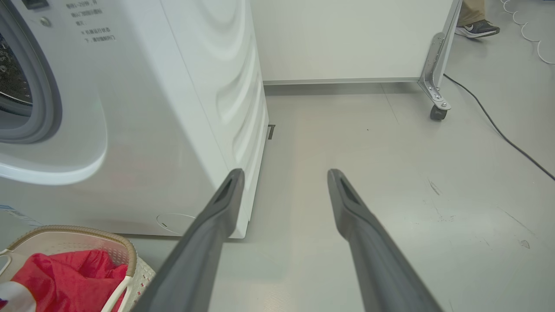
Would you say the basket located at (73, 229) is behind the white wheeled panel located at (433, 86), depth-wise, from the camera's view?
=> No.
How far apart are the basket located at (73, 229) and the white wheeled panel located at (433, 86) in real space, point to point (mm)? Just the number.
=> 1037
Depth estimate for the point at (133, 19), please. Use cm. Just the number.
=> 15.5
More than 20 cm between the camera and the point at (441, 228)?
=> Yes.
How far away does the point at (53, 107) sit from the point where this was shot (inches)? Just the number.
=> 9.2
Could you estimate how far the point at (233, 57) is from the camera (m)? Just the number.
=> 0.364
